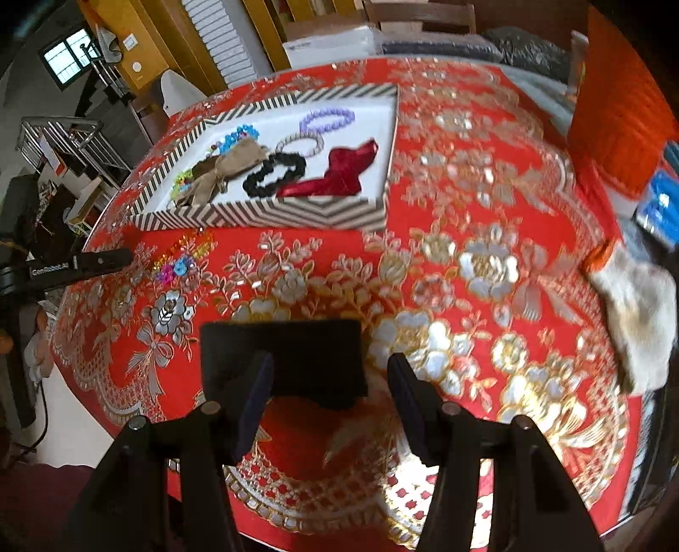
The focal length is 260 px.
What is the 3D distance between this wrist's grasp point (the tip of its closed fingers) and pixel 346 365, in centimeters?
0.9

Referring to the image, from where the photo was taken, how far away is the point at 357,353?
0.444 feet

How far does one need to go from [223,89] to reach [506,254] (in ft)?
4.583

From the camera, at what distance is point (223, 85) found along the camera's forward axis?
2.960ft

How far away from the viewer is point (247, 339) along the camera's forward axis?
5.87 inches

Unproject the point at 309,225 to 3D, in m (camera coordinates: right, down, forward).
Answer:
(-0.015, -0.052, 0.202)

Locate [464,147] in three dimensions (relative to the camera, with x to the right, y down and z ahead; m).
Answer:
(0.142, -0.149, 0.213)

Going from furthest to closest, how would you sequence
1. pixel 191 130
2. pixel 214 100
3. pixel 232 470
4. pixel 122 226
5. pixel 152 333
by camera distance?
pixel 214 100, pixel 191 130, pixel 122 226, pixel 152 333, pixel 232 470

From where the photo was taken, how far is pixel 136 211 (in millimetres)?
270

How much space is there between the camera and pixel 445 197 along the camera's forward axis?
0.626 ft

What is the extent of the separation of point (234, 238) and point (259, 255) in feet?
0.133

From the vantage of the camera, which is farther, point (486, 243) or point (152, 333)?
point (152, 333)

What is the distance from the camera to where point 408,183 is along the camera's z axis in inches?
8.14

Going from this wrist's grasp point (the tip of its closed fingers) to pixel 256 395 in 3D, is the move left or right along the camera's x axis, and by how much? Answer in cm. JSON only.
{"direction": "left", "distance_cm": 2.8}

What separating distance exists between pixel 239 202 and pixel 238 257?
0.049 meters

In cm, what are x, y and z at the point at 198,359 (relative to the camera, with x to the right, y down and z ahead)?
(-10.2, 5.4, 18.2)

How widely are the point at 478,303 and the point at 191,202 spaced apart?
0.913 feet

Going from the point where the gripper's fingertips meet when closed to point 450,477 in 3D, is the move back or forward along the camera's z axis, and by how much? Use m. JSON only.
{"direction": "back", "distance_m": 0.082}

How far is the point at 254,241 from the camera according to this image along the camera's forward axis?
219 millimetres

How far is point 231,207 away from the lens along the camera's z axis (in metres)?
0.201

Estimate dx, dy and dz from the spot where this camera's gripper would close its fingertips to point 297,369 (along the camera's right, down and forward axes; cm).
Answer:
(-1.7, 0.6, 0.6)

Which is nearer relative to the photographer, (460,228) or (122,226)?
(460,228)

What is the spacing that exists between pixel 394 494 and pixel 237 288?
18.6 centimetres

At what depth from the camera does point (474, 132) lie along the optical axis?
0.726 ft

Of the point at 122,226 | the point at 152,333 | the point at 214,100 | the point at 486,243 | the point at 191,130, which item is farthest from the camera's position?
the point at 214,100

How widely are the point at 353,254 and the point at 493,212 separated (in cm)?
12.3

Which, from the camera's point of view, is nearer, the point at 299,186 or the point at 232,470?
the point at 232,470
